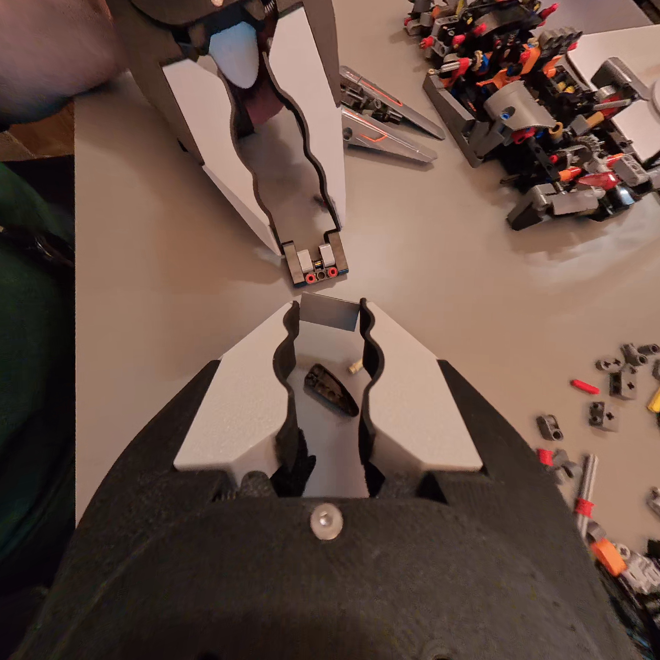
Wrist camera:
the surface at [302, 348] range from camera	7.3 inches
point-to-point distance the surface at [488, 301]–the surface at [139, 628]	8.7 inches
distance camera to the surface at [435, 237]	8.4 inches
